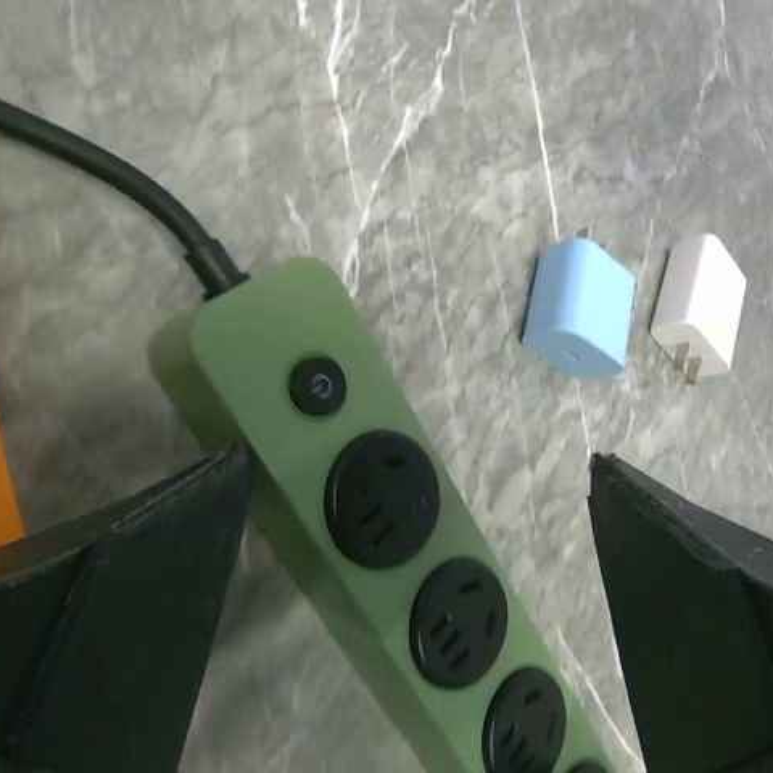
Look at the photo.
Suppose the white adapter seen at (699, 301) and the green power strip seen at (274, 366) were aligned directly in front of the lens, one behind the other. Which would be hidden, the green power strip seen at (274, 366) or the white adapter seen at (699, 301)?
the white adapter
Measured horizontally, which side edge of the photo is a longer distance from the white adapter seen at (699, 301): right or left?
left
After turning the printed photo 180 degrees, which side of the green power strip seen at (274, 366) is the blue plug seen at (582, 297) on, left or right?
left
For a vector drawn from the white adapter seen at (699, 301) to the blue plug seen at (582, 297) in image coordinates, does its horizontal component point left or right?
left
